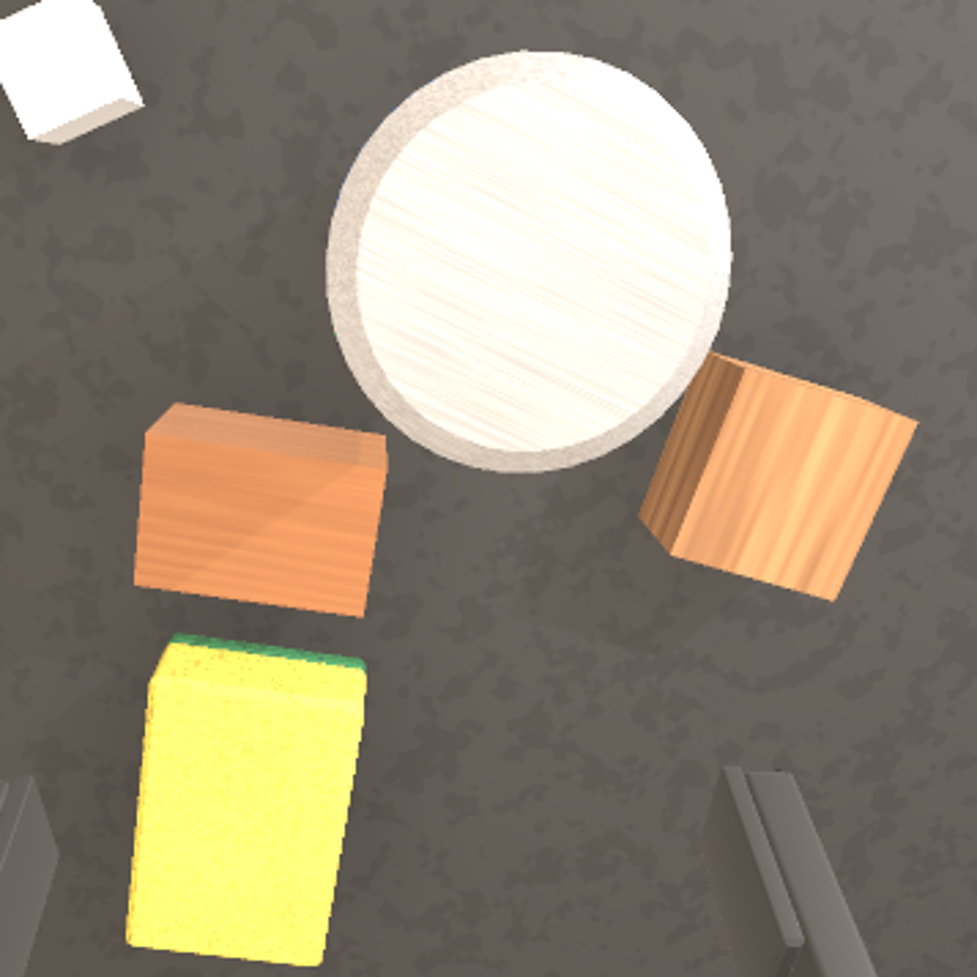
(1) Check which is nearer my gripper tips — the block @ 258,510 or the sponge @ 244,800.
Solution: block
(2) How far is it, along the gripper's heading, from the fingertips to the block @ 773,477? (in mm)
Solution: 133
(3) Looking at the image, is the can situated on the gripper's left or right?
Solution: right
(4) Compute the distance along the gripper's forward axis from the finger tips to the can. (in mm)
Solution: 53
